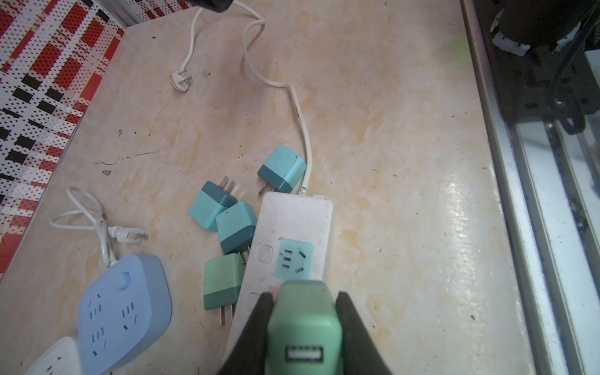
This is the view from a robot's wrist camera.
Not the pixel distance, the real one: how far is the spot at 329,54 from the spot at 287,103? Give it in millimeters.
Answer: 92 millimetres.
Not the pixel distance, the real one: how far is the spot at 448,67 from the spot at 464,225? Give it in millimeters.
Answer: 177 millimetres.
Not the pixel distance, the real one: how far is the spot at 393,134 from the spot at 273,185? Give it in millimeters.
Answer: 148 millimetres.
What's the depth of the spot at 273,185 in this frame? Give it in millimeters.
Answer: 237 millimetres.
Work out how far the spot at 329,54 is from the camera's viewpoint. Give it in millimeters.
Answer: 311 millimetres.
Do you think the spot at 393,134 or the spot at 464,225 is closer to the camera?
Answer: The spot at 464,225.
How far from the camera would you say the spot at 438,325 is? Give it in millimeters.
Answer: 178 millimetres.
